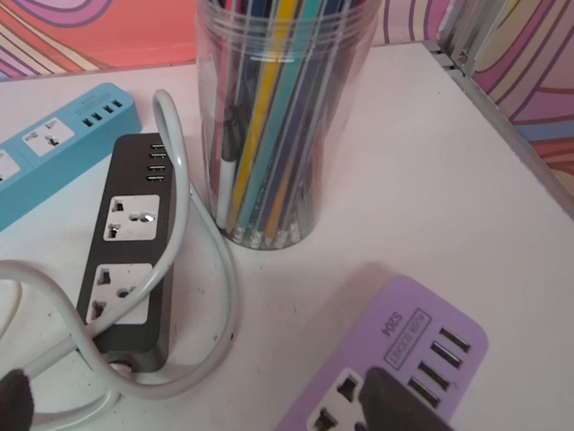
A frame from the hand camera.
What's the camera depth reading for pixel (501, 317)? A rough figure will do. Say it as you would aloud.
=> twenty-five centimetres
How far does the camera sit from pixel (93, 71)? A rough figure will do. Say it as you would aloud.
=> thirty-nine centimetres
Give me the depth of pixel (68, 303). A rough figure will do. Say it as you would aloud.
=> fifteen centimetres
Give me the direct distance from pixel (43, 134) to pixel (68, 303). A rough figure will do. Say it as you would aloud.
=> eighteen centimetres
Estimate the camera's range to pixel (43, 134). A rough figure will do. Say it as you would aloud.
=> twenty-five centimetres
